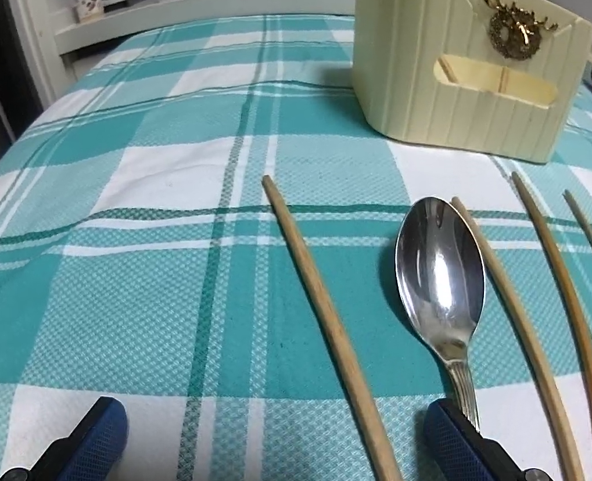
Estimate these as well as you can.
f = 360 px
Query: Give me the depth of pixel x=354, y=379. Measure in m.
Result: about 0.112 metres
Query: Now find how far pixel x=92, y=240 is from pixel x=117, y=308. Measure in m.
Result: about 0.048 metres
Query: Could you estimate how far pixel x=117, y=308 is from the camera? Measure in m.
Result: about 0.134 metres
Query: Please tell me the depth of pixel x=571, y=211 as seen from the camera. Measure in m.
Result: about 0.189 metres
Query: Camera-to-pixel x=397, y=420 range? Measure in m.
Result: about 0.104 metres
